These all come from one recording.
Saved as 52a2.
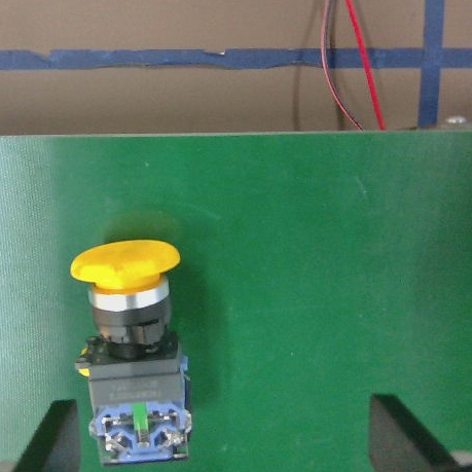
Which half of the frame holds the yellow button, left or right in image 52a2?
Left.
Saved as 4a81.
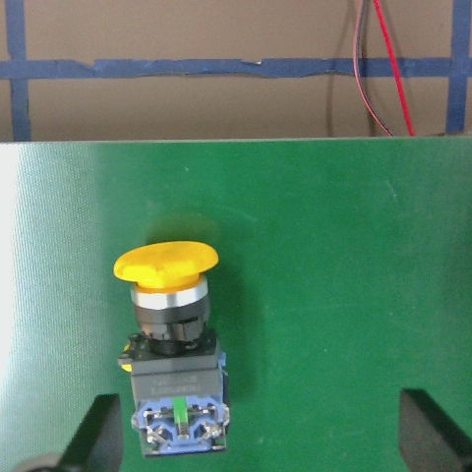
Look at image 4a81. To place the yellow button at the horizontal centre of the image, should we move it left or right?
Right.
